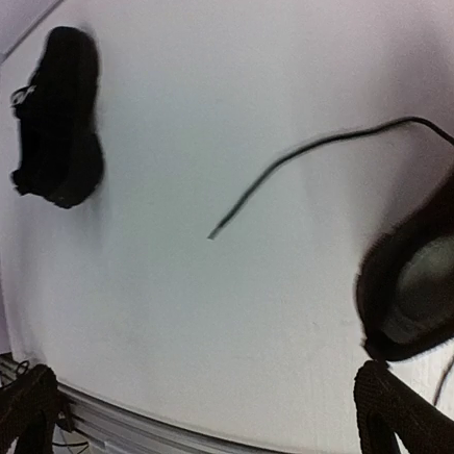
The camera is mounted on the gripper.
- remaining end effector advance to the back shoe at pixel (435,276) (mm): 122
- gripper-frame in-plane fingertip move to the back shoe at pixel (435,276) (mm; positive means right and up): (172, -65)
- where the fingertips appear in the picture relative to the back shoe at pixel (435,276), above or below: below
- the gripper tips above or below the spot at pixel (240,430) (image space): above
